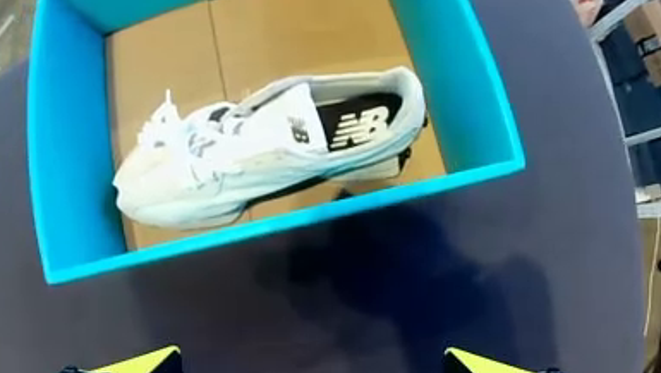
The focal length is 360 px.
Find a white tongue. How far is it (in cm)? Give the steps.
Position in the image: (287, 122)
Edges: (254, 137), (318, 116)
Span in pixels = sqrt((318 - 254)^2 + (137 - 116)^2) = 67 px
Real span: about 4.9 cm
Distance = focal length * real span / span in pixels = 360 * 4.9 / 67 = 26.3 cm
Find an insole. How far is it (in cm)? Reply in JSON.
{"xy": [356, 119], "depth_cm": 32.2}
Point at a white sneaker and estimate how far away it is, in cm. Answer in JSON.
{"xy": [196, 169], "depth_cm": 27.4}
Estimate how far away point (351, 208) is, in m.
0.23
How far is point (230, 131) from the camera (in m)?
0.27
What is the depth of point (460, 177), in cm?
22.8
